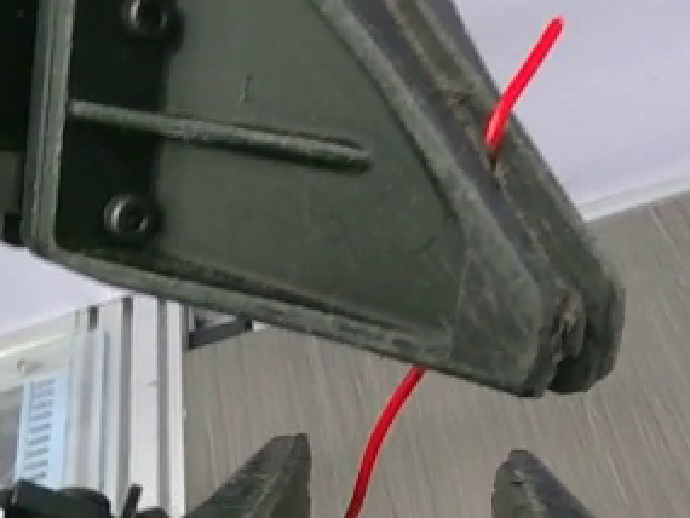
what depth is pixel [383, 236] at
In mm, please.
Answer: about 123 millimetres
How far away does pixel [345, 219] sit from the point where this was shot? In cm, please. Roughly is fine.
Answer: about 13 centimetres
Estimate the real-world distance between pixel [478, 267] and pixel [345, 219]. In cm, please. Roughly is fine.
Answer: about 2 centimetres
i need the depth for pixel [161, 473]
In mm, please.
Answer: about 636 millimetres
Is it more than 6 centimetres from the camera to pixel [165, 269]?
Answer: yes
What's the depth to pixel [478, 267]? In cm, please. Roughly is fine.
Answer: about 11 centimetres
